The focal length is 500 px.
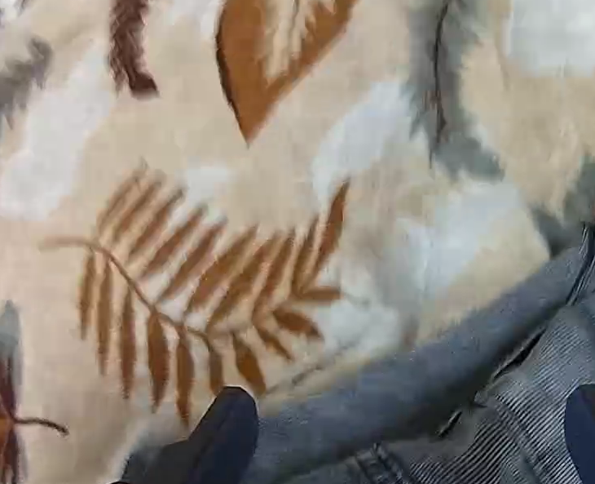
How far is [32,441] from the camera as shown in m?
0.24

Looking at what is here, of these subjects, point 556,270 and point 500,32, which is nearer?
point 556,270

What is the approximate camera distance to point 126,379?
0.785 feet

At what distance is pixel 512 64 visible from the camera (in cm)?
25.4

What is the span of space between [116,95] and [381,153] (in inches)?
7.34

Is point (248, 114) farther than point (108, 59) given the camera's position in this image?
No

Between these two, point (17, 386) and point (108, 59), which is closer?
point (17, 386)

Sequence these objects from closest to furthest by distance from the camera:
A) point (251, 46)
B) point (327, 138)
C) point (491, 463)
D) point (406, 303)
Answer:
point (491, 463) < point (406, 303) < point (327, 138) < point (251, 46)

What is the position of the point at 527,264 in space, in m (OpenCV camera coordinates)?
(0.092, 0.009, 0.187)

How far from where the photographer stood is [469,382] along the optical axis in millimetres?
176

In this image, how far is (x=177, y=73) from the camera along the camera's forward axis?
29.9cm

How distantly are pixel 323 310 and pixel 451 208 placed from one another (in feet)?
0.24

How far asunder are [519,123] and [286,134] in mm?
124

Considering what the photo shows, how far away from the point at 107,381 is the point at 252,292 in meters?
0.09

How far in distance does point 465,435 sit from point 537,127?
6.70 inches

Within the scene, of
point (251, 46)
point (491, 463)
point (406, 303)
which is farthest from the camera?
point (251, 46)

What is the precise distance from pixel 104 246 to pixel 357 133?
0.15 metres

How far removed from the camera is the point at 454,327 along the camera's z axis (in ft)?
0.60

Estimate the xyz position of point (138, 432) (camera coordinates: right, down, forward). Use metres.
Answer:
(-0.082, 0.091, 0.227)

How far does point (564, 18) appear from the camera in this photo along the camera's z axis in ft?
0.84

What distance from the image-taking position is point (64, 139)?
0.30 meters

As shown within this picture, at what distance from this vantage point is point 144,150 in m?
0.28

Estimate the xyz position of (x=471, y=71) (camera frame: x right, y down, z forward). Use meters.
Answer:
(0.083, -0.086, 0.228)
